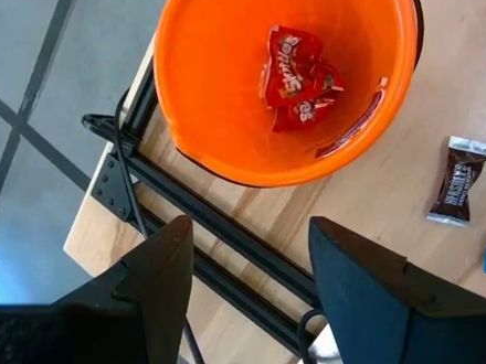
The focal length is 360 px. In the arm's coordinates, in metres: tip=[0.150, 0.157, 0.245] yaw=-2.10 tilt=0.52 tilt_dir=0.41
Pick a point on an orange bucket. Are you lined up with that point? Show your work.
Orange bucket: pixel (217, 77)
Spot straight below the gripper: (342, 176)
Gap right in the picture ≈ -0.094 m
Gap up in the picture ≈ 0.087 m
Picture right, in the arm's axes = (cos(yaw), sin(yaw)) = (cos(-2.10), sin(-2.10)) = (-0.505, -0.863)
Picture up, in the arm's axes = (-sin(yaw), cos(yaw)) = (0.863, -0.505)
Move = gap right · picture right + gap up · picture up = -0.094 · (-0.505, -0.863) + 0.087 · (0.863, -0.505) = (0.123, 0.037) m
Target = tip + move = (0.150, 0.157) + (0.123, 0.037) = (0.273, 0.194) m
Distance to move = √(0.123² + 0.037²) = 0.128 m
Lined up (within 0.02 m)? 0.128 ≥ 0.02, so no
